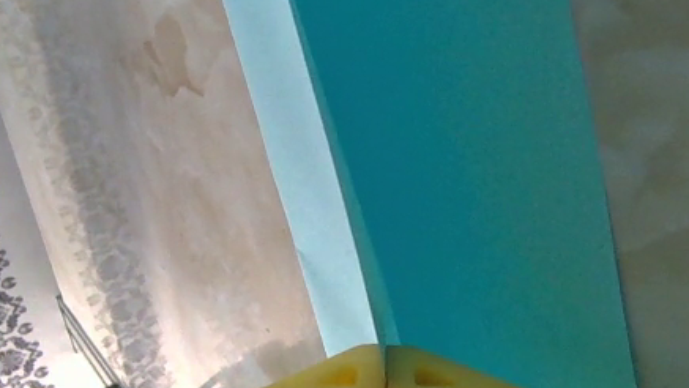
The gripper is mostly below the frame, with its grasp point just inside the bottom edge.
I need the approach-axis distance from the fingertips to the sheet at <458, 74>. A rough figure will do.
14 millimetres.
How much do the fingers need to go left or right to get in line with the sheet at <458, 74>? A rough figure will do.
Right by 10 millimetres.
